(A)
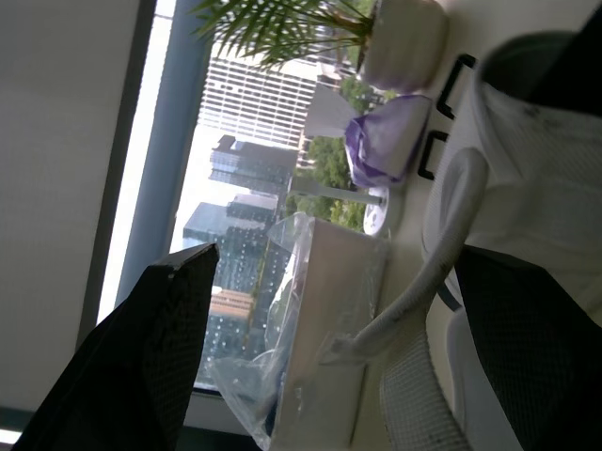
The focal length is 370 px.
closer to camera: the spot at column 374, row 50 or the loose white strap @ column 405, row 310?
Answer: Looks like the loose white strap @ column 405, row 310.
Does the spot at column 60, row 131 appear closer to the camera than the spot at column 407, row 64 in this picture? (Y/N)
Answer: N
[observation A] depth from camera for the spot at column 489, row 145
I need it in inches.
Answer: Close to 4.6 inches.
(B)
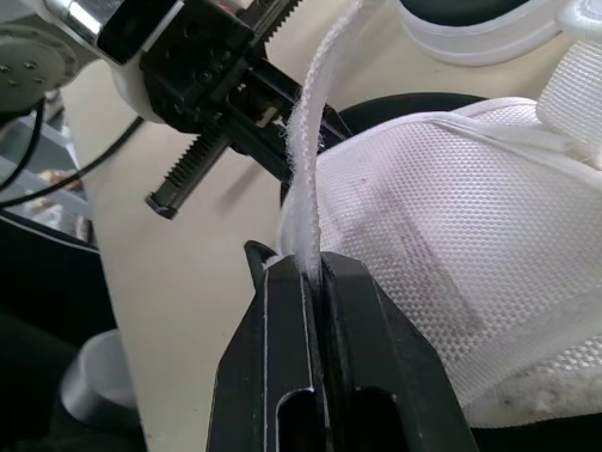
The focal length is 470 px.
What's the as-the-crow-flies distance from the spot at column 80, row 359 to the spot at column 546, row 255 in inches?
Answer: 16.0 inches or so.
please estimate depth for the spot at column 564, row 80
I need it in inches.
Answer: Its depth is about 4.8 inches.
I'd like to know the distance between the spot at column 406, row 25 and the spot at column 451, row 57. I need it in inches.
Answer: It comes to 1.2 inches.
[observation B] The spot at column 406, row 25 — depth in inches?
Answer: Close to 8.0 inches.
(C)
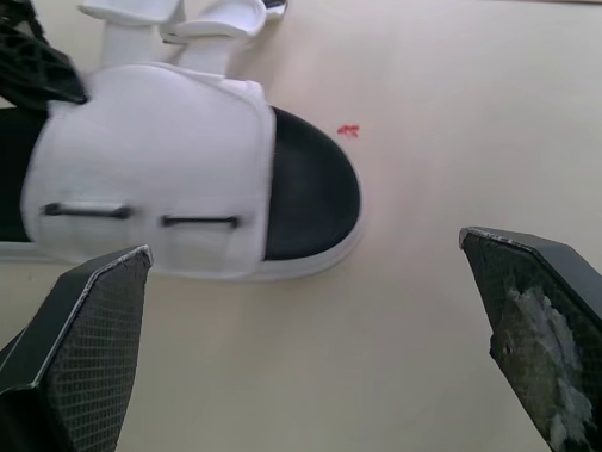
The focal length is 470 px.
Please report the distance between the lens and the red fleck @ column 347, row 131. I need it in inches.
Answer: 9.4 inches, roughly.
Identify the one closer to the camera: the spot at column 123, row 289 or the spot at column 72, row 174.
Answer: That's the spot at column 123, row 289.
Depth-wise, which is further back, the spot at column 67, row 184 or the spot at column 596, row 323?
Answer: The spot at column 67, row 184, by depth.
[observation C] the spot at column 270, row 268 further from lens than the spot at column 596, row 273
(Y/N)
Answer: Y
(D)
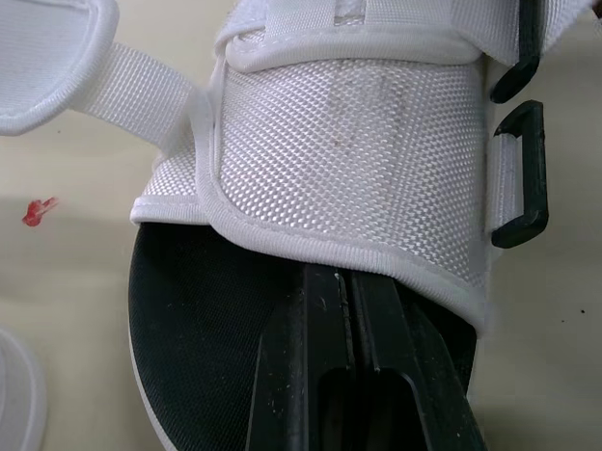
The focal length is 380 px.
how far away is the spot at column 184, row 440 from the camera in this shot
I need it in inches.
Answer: Around 3.0 inches.
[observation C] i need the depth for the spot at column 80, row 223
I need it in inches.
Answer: Looks like 6.3 inches.
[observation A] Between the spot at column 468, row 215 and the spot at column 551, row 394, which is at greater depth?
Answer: The spot at column 468, row 215 is more distant.
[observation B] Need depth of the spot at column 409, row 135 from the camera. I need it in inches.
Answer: Its depth is about 5.3 inches.
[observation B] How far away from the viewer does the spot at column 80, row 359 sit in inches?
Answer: Somewhere near 15.8 inches.
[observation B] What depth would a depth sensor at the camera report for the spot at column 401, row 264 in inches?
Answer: It's about 4.2 inches away.
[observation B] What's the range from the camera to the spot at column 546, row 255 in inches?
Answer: 4.0 inches.
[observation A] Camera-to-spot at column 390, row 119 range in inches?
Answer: Around 16.7 inches.
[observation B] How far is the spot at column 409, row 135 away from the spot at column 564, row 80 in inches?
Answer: Around 1.6 inches, point to point.
